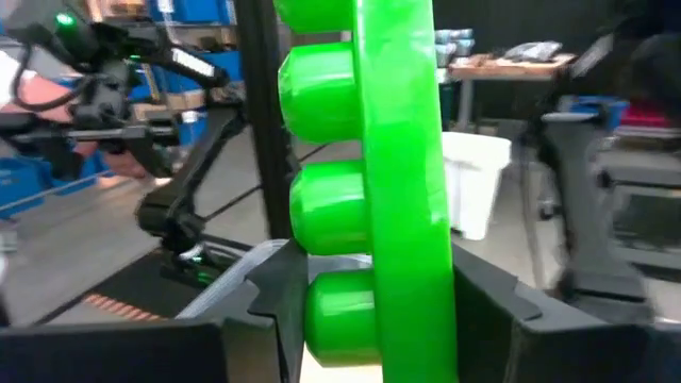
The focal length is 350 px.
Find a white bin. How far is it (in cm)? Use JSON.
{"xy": [476, 153], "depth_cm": 195.8}
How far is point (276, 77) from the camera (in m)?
0.361
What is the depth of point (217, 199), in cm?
272.2
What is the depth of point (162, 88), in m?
3.105
